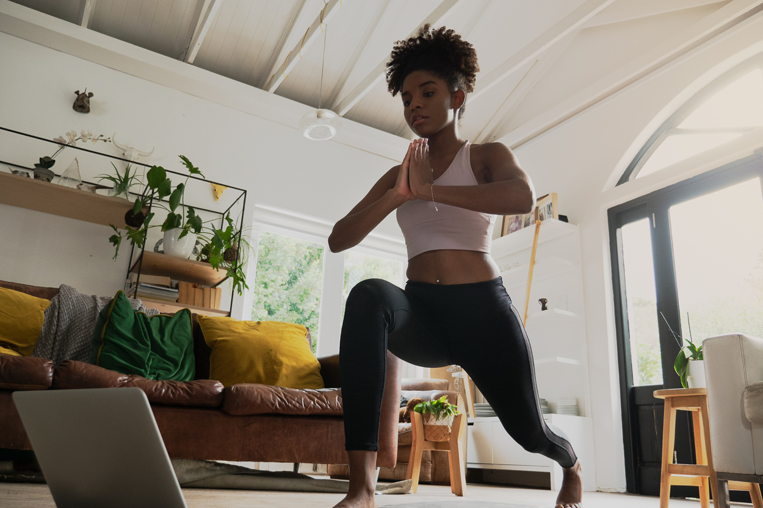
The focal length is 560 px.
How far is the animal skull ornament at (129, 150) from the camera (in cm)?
421.1
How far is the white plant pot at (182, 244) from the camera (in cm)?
387.5
